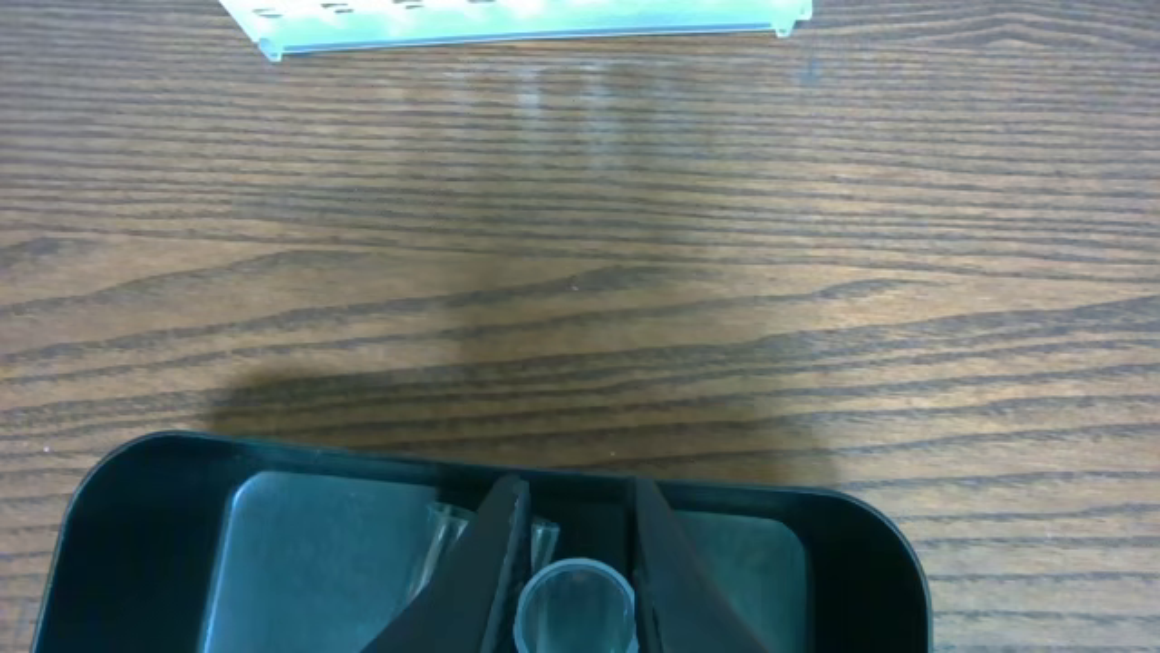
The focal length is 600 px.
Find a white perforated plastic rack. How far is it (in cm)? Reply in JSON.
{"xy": [332, 29], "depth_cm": 19.7}
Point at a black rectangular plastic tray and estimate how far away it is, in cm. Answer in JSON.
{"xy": [236, 546], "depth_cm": 16.8}
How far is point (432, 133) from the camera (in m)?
0.197
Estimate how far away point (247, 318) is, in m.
0.183
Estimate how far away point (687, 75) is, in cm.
19.7
